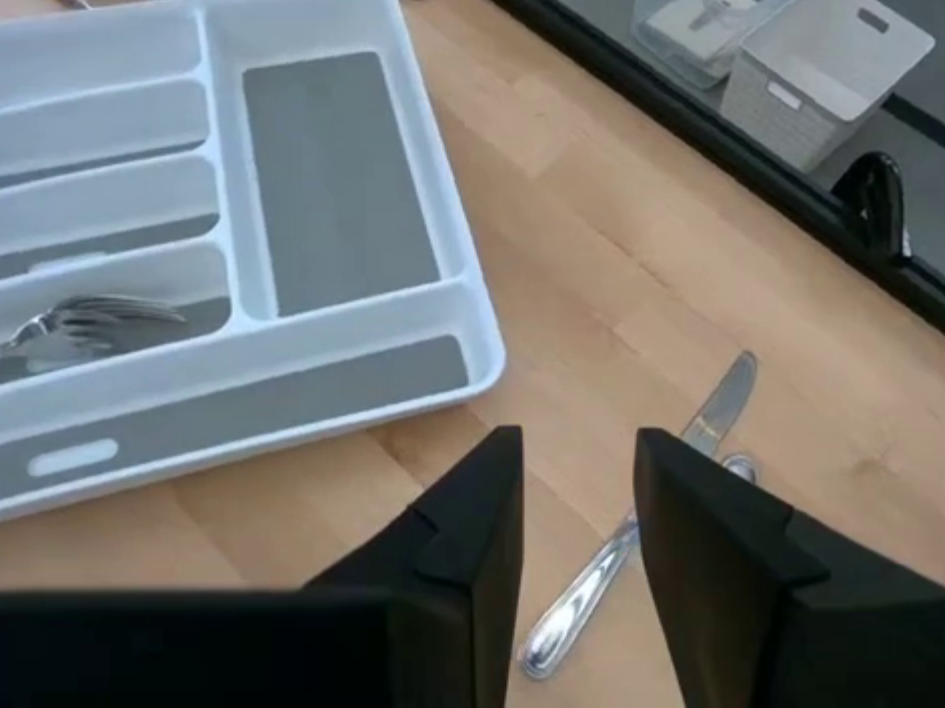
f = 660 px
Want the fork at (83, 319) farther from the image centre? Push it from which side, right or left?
right
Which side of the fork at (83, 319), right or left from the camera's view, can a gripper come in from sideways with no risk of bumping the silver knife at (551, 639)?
left
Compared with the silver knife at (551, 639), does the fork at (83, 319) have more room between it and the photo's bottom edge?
yes
